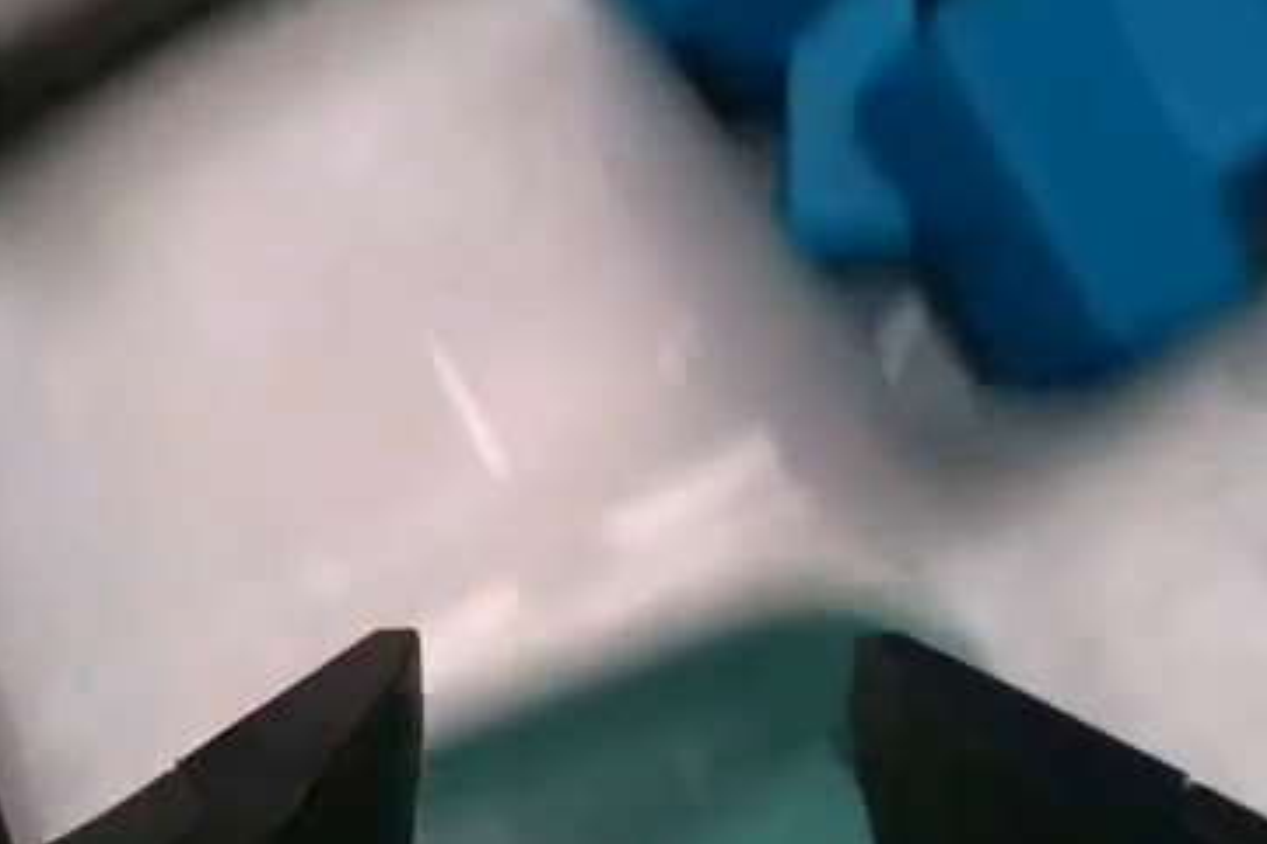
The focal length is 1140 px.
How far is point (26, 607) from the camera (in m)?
0.253
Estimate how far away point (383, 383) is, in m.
0.245
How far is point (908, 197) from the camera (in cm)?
20.4
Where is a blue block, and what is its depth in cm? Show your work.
Location: (1076, 232)
Endpoints: (938, 22), (1150, 357)
Size in the image = sqrt((1150 - 938)^2 + (357 - 22)^2) = 396 px
Physical size ≈ 6.4 cm
Distance from the camera = focal length * physical size / size in the image = 1140 * 6.4 / 396 = 18.4 cm
